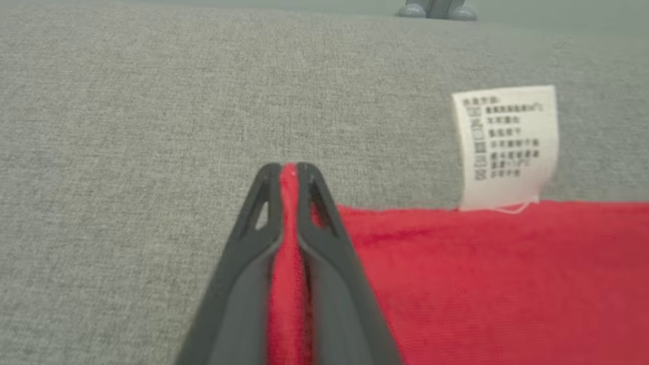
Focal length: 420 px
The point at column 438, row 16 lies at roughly 57.0 cm from the camera.
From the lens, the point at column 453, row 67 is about 22.8 cm away.
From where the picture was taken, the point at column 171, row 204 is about 14.6 cm away.
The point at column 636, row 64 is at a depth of 25.2 cm.
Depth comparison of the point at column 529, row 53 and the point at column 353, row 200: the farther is the point at column 529, row 53.
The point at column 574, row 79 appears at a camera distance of 23.0 cm.
